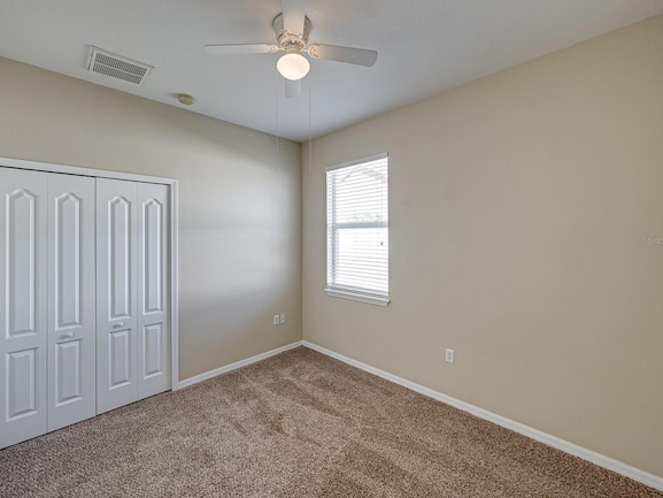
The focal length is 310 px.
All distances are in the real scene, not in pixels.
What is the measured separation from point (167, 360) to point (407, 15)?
3.30 metres

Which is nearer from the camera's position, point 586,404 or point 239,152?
point 586,404

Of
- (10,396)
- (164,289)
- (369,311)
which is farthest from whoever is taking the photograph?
(369,311)

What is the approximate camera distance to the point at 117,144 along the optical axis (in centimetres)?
253

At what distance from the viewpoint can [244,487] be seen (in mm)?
1842

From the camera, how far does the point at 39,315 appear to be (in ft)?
7.14

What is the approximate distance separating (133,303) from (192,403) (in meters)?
1.02

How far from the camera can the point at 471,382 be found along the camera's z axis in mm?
2636

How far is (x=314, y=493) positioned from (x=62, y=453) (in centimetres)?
174

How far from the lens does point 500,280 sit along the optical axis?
2.46m

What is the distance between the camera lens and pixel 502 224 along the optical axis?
2.43 m

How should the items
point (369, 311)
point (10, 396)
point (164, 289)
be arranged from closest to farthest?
1. point (10, 396)
2. point (164, 289)
3. point (369, 311)

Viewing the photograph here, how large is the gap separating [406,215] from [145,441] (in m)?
2.79

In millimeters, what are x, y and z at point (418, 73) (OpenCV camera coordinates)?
(661, -1350, 2355)

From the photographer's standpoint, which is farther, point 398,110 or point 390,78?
point 398,110

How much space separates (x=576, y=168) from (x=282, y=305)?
3.13 metres

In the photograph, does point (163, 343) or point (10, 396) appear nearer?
point (10, 396)

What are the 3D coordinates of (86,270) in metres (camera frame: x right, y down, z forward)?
(-1.96, 0.17, 2.38)

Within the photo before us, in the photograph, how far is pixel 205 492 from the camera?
5.88ft

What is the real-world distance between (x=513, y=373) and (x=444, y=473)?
919 millimetres

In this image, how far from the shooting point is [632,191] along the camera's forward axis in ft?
6.29

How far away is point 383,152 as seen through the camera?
3.15 meters

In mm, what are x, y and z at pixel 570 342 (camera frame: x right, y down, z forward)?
(1594, 619, 2164)
